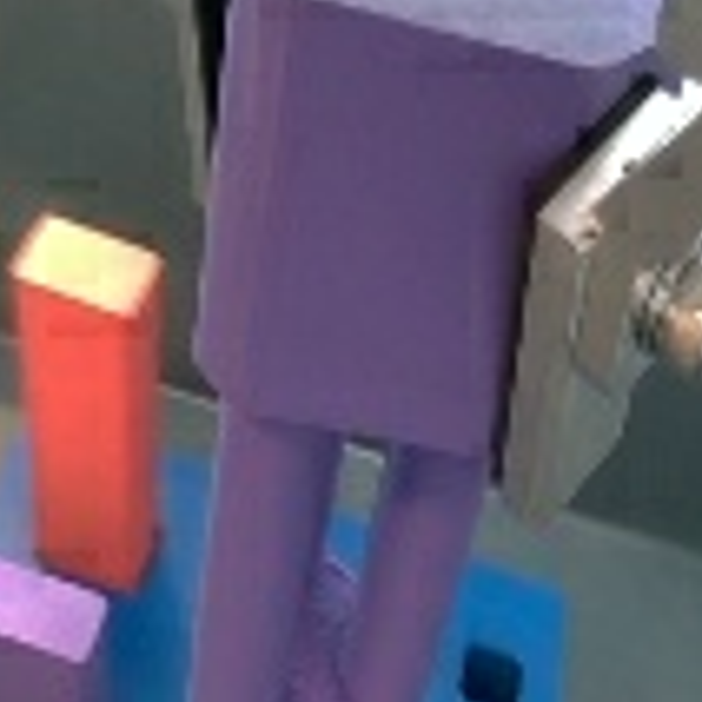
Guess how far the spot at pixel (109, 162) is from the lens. 49.4 cm
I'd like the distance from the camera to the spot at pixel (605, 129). 12.3 cm
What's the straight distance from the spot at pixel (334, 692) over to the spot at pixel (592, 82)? 9.3 cm
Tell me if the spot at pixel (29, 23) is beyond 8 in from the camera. yes
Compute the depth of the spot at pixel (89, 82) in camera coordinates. 48.3 cm
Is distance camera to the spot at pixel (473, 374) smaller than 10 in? yes
